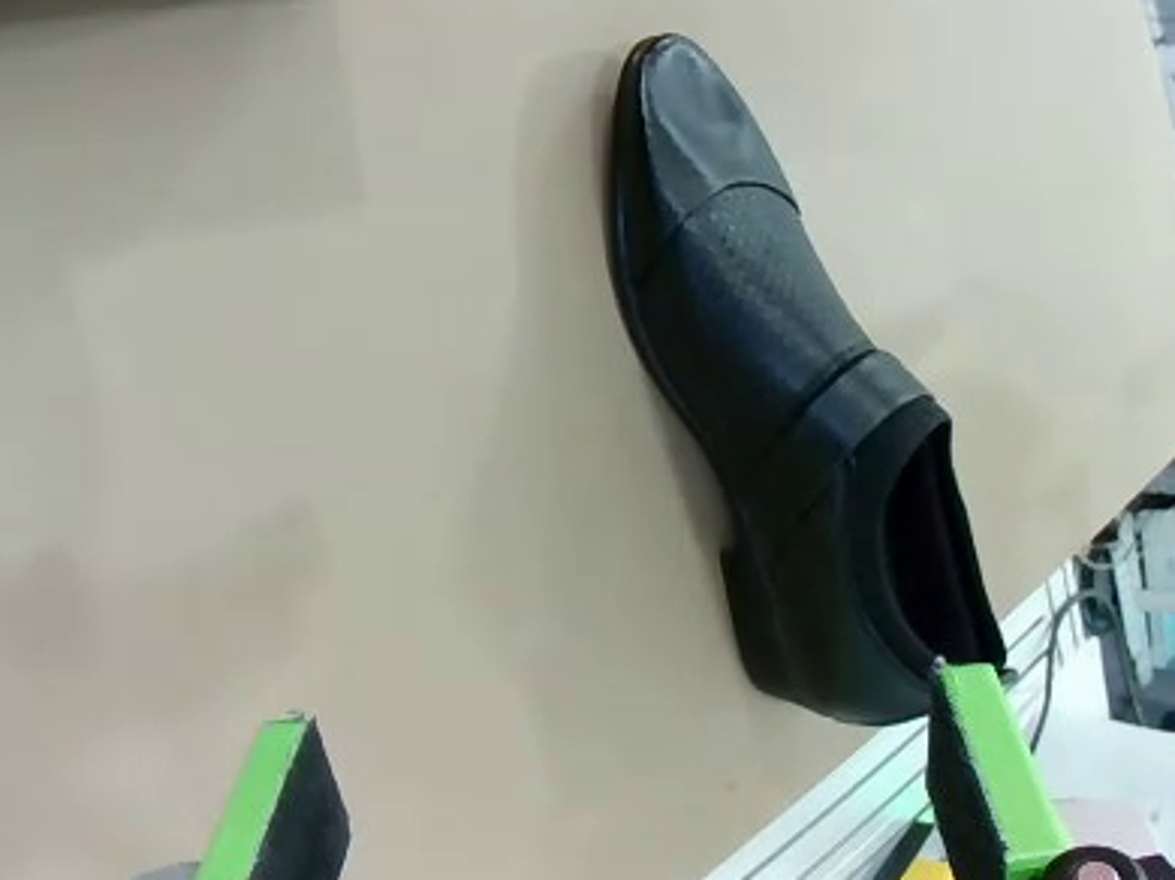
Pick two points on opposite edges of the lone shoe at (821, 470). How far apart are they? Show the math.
Actual size ~ 26.7 cm
Edge pixels: (671, 38), (908, 721)
Size in the image = sqrt((908 - 671)**2 + (721 - 38)**2) = 723 px
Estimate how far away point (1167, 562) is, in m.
2.584
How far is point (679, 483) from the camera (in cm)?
41.8
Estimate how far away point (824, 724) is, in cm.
47.0
